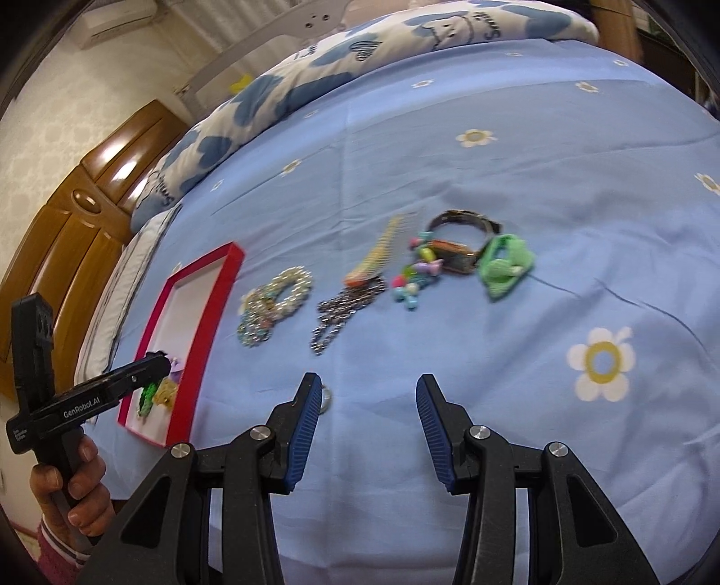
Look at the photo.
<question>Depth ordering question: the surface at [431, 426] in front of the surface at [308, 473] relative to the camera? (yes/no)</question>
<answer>yes</answer>
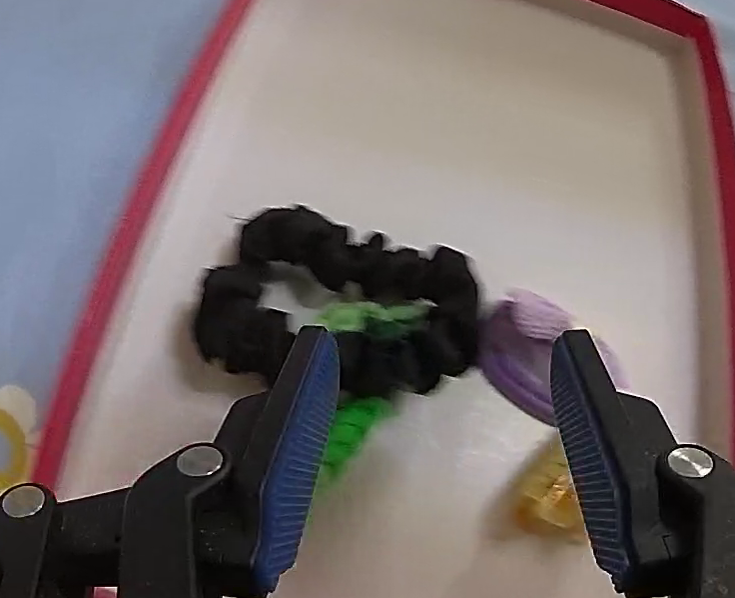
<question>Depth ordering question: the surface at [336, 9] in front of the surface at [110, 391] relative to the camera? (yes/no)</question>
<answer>no</answer>
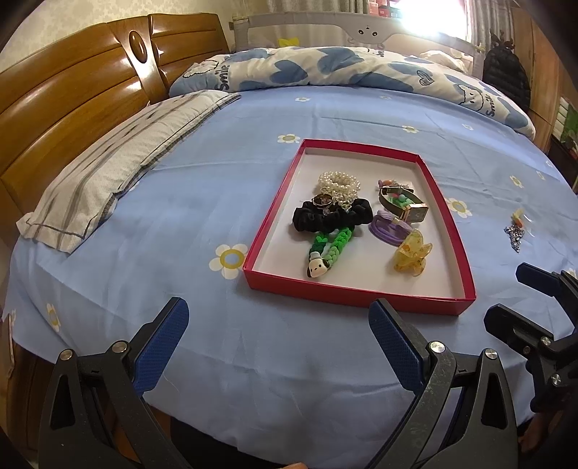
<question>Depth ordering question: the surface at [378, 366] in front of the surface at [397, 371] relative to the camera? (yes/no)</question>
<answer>no</answer>
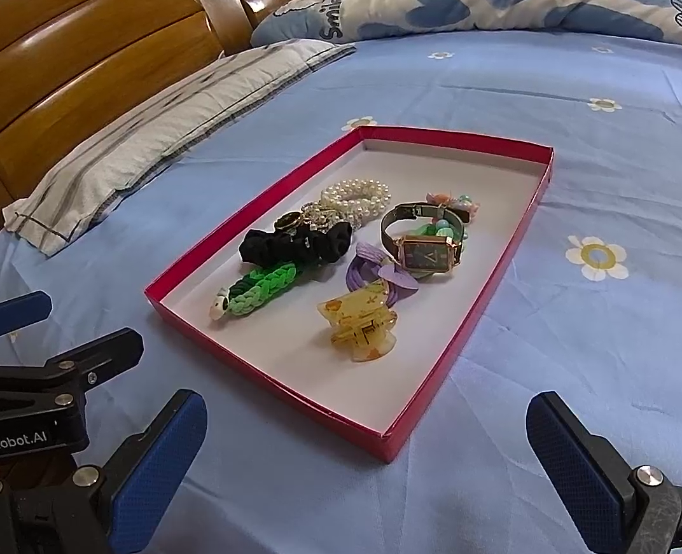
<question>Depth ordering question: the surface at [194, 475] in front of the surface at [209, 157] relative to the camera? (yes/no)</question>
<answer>yes</answer>
